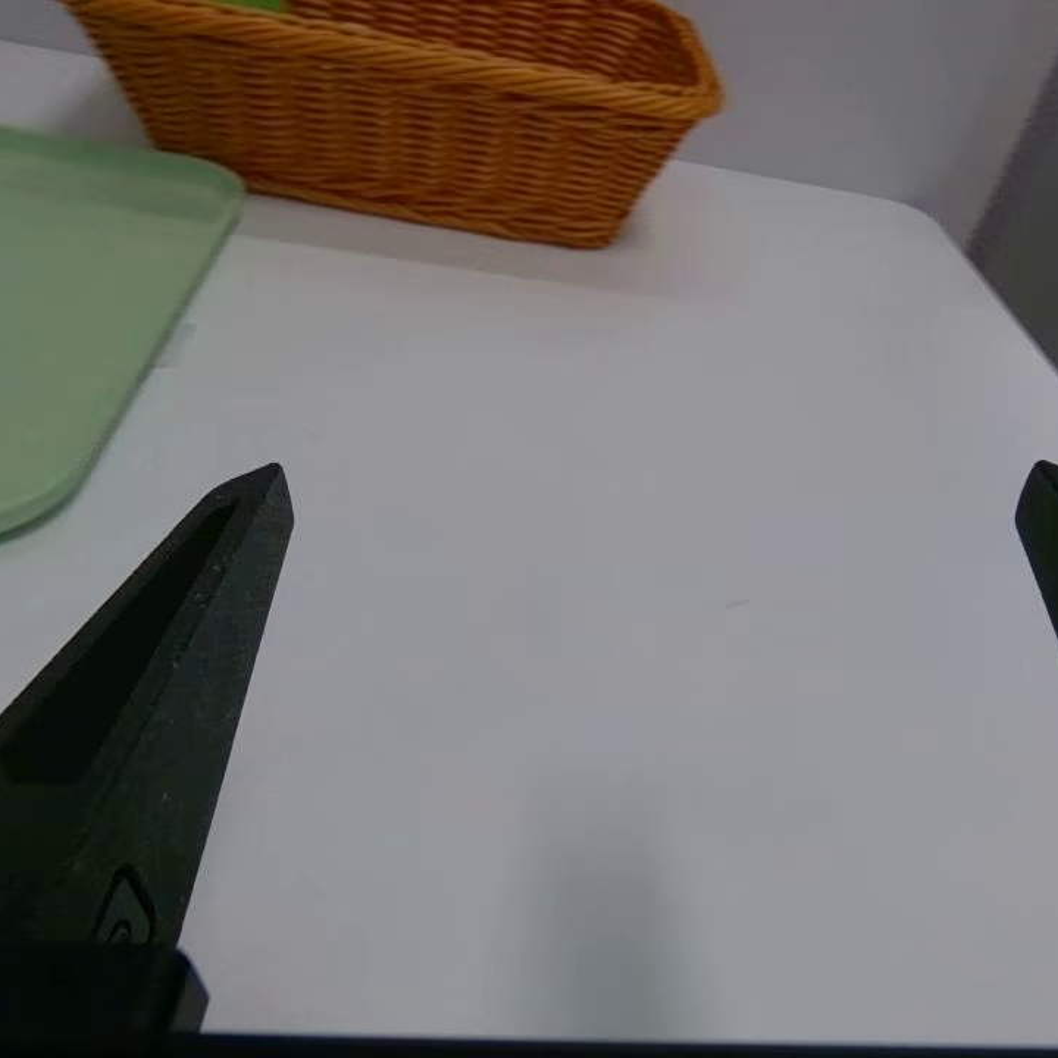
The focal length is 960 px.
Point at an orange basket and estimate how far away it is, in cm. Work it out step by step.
Location: (485, 115)
Edges: (144, 124), (694, 124)
Span in pixels = 694 - 144 = 550 px
True span: about 24.9 cm
Depth = focal length * true span / span in pixels = 960 * 24.9 / 550 = 43.5 cm
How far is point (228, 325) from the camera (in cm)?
36.0
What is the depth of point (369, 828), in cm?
21.4
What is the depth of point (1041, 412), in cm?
43.8
